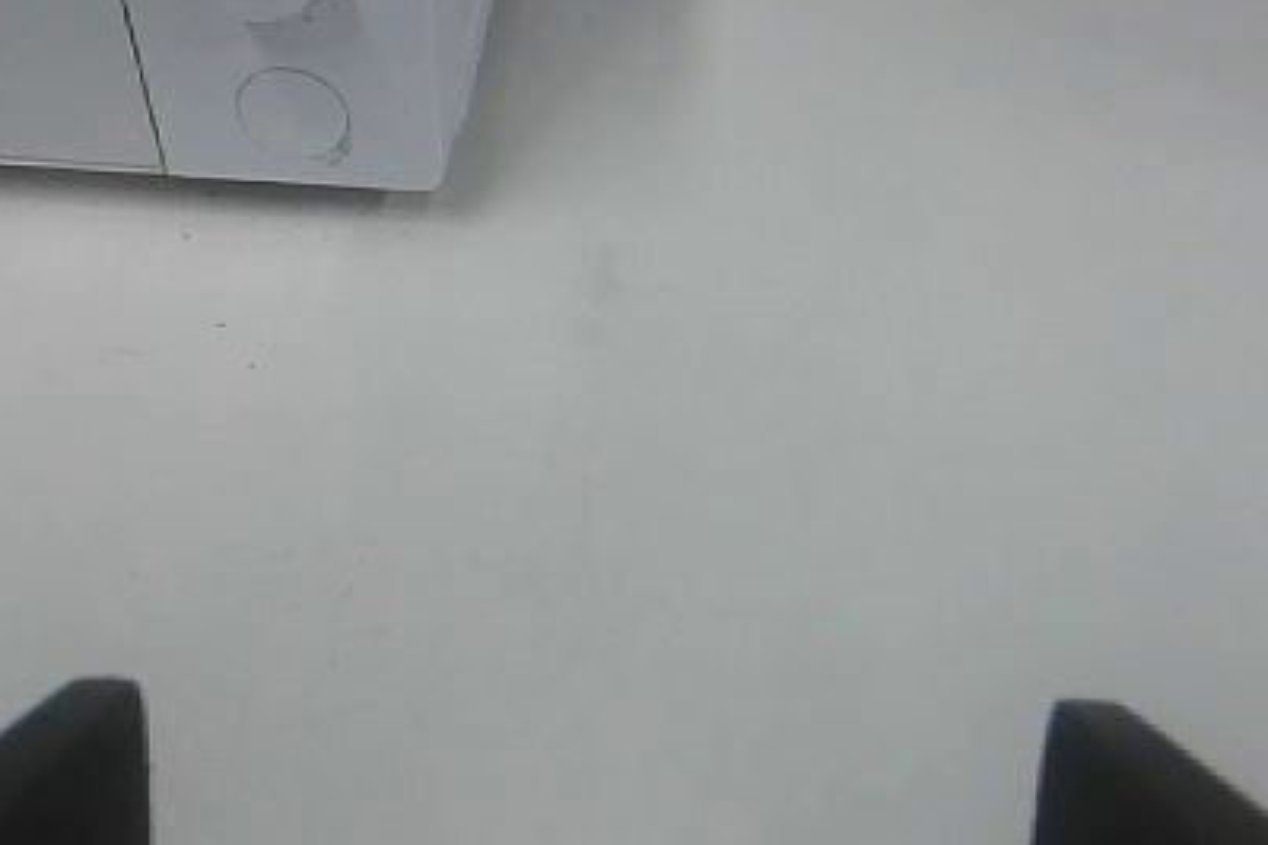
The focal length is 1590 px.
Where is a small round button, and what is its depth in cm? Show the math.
Pixel: (293, 112)
Edge pixels: (239, 115), (347, 115)
Size in the image = 347 − 239 = 108 px
Actual size ≈ 3.4 cm
Depth = focal length × actual size ÷ size in the image = 1590 × 3.4 ÷ 108 = 50.1 cm
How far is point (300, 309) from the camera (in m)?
0.503
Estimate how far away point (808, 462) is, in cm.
45.8
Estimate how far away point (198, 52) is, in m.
0.480
